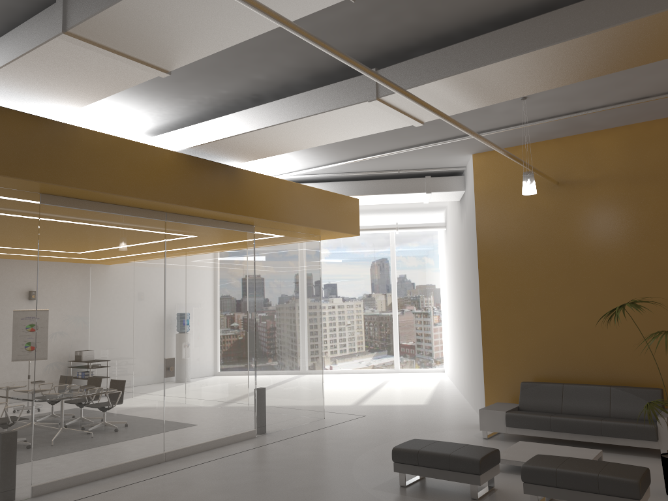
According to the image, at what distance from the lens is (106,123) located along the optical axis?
7.86 metres

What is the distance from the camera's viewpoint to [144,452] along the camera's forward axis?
7.29 m

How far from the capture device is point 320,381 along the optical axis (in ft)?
33.7

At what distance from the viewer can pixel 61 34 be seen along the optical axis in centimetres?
452

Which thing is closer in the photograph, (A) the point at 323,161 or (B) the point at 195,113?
(B) the point at 195,113

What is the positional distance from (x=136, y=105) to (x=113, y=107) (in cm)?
31

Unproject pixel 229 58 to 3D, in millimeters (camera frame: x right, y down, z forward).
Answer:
(-1077, -1976, 5952)

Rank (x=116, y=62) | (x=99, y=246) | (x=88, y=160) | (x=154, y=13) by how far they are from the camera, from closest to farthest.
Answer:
(x=154, y=13)
(x=116, y=62)
(x=88, y=160)
(x=99, y=246)

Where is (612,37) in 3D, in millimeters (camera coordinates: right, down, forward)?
(2291, -1750, 4753)

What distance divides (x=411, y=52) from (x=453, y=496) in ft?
14.8

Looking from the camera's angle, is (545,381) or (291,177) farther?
(291,177)

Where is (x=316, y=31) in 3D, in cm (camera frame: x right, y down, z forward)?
(-17, -205, 543)

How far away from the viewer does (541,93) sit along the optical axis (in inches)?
281

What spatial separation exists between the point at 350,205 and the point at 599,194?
4.16 m

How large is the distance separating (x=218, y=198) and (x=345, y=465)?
3.88 meters

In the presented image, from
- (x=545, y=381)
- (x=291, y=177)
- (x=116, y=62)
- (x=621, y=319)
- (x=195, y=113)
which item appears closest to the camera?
(x=116, y=62)

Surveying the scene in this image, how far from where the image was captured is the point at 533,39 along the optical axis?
4935mm

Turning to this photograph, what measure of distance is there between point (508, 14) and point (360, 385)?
1108 centimetres

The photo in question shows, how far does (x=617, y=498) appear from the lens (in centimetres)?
493

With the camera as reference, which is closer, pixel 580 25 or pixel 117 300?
pixel 580 25

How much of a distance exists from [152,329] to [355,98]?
398cm

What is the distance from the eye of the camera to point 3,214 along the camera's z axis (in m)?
6.14

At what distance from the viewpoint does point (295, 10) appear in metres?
4.28
